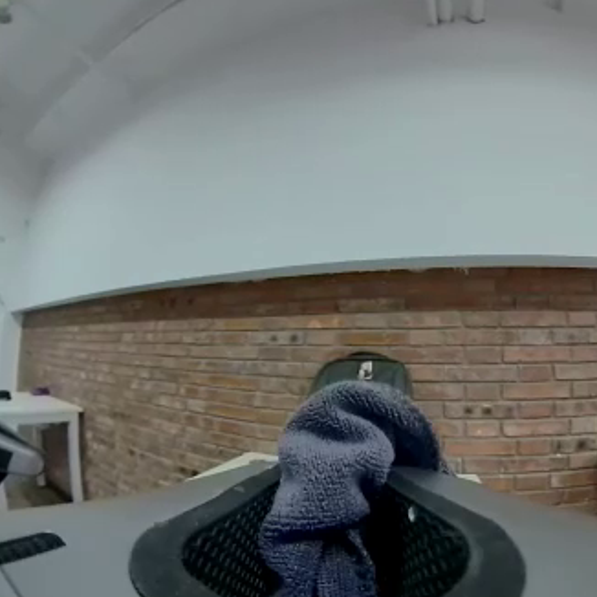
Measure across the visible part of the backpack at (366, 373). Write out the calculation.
Actual size ≈ 27.3 cm
Opposite edges: (320, 371), (409, 375)
Apparent size = √((409 − 320)² + (375 − 371)²) = 89 px
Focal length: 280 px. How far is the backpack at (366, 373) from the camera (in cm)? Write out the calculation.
Depth = focal length × actual size / apparent size = 280 × 27.3 / 89 = 85.9 cm
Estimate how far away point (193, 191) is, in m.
1.117
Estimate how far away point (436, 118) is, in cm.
82.9
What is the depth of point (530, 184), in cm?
70.6
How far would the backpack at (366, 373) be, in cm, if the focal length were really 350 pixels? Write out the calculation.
Depth = focal length × actual size / apparent size = 350 × 27.3 / 89 = 107.4 cm
